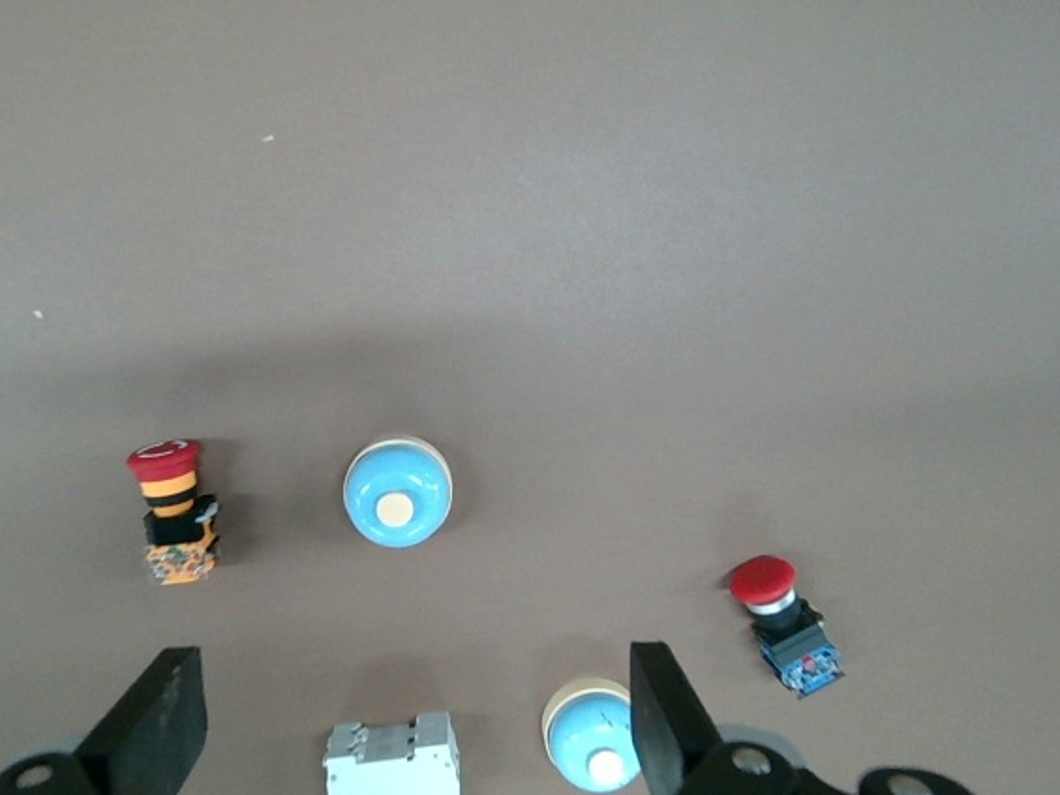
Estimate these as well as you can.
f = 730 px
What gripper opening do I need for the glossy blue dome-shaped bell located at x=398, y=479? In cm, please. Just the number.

6.0

